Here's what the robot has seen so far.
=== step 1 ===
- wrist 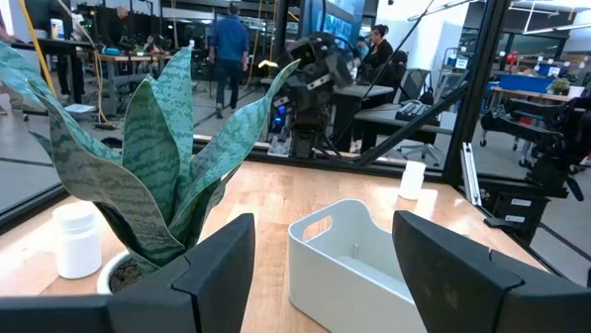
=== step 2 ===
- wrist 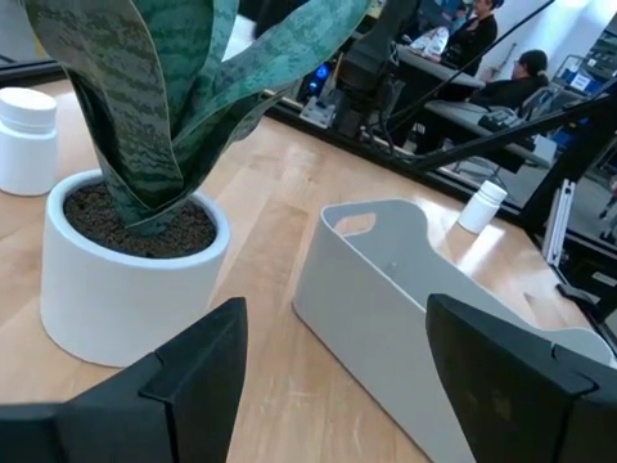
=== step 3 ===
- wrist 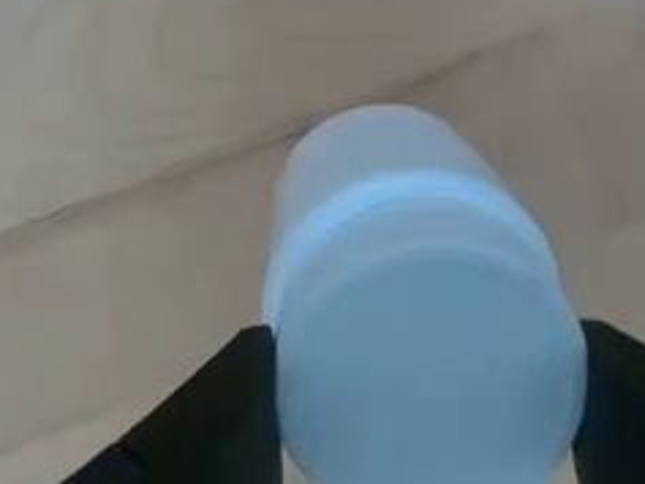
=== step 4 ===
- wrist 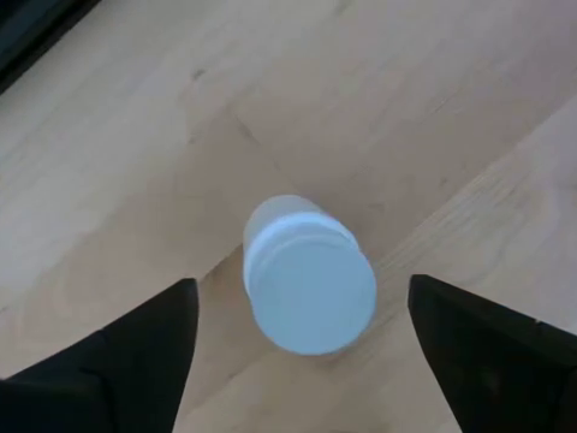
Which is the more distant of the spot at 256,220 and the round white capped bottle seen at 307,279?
Given the spot at 256,220 and the round white capped bottle seen at 307,279, the farther one from the lens is the spot at 256,220.
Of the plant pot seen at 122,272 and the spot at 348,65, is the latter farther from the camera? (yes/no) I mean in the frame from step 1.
Yes.
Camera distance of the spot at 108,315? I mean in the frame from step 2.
The spot at 108,315 sits 20.6 centimetres from the camera.
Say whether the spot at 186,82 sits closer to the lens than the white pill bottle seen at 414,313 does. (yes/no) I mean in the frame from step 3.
No.
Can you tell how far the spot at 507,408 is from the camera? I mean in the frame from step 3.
The distance between the lens and the spot at 507,408 is 9.8 centimetres.
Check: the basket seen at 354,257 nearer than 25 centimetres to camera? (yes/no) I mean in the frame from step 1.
No.
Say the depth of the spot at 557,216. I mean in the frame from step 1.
The distance from the camera to the spot at 557,216 is 275.1 centimetres.
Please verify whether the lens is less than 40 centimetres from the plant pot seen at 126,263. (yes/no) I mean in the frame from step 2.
Yes.
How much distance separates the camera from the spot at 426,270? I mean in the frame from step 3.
The spot at 426,270 is at a depth of 9.5 centimetres.
